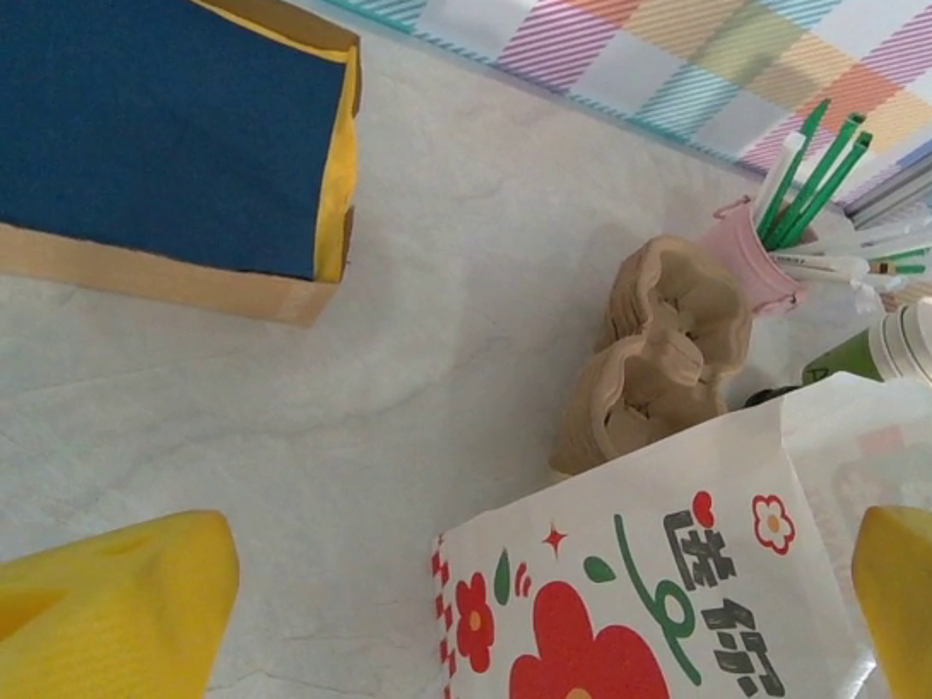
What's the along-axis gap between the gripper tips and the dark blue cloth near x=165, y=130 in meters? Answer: 0.318 meters.
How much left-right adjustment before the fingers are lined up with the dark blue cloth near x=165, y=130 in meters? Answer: 0.215 meters left.
